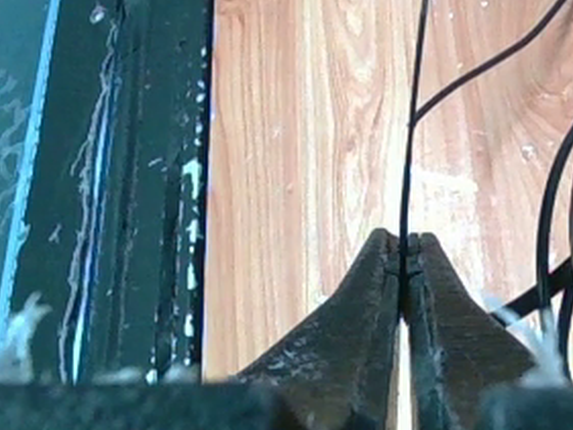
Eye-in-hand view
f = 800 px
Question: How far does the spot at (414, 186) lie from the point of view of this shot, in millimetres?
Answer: 290

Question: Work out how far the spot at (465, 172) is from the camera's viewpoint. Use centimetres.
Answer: 27.8

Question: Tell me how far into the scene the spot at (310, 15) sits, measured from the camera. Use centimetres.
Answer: 35.6

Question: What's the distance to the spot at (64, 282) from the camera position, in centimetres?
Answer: 39.9

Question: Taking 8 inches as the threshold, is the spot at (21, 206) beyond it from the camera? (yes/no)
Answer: yes

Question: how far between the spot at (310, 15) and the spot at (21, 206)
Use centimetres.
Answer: 19.1

